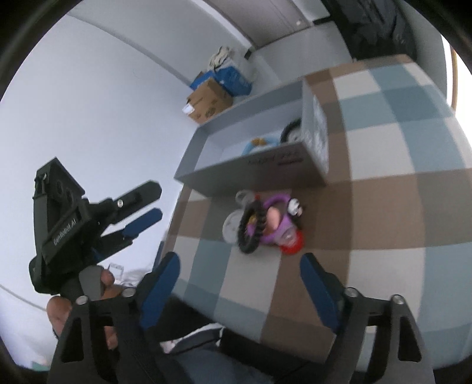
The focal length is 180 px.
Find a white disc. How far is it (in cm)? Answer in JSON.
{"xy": [232, 226], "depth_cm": 20.8}
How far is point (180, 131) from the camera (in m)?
1.094
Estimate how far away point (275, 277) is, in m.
0.150
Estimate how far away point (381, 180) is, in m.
0.118
